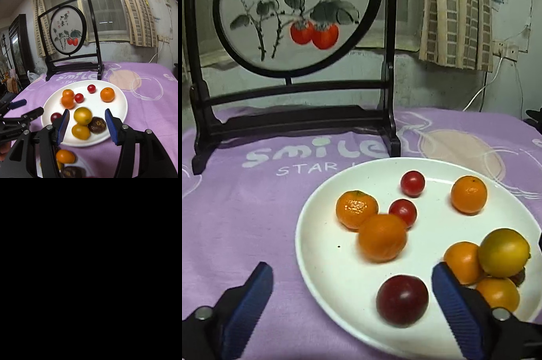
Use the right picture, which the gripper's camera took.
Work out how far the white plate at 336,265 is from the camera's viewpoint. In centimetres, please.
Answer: 20.8cm
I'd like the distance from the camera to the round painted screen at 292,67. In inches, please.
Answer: 14.0in
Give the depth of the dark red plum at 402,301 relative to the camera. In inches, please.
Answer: 5.7in
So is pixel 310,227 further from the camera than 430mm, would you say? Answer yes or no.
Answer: no
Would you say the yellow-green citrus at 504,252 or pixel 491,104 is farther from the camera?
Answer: pixel 491,104
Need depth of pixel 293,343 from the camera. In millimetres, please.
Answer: 147mm
